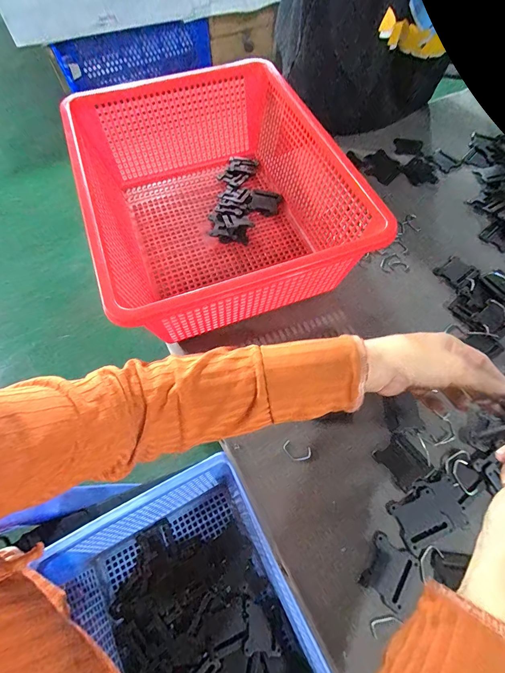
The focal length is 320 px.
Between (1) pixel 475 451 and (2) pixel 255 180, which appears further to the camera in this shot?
(2) pixel 255 180

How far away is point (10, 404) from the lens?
0.629 ft

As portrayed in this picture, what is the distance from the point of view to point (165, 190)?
55.3cm

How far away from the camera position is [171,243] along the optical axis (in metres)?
0.491

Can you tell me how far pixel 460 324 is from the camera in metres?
0.429

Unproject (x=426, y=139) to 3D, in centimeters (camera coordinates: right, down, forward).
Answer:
(33.7, -38.0, 61.6)

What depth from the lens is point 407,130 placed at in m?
0.625

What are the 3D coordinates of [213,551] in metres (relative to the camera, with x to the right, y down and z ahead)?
(-0.051, 0.280, 0.415)

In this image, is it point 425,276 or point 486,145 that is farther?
point 486,145

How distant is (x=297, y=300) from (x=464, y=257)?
0.909 feet

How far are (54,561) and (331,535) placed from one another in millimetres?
295

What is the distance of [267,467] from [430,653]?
0.611 ft

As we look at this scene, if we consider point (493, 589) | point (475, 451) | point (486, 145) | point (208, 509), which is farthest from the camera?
point (486, 145)

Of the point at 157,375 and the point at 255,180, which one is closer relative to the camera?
the point at 157,375

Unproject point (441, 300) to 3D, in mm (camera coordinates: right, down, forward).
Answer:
(264, -51, 446)

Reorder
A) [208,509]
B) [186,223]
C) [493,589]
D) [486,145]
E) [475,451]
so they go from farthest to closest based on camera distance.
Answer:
[486,145] > [186,223] > [208,509] > [475,451] > [493,589]

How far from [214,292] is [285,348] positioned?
0.084 meters

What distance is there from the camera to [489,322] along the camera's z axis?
1.376ft

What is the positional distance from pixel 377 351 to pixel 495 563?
15.3cm

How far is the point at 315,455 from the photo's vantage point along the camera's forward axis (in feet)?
1.150

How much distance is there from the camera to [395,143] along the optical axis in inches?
23.82

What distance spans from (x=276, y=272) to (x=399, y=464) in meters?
0.245

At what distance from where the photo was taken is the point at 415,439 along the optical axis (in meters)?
0.357
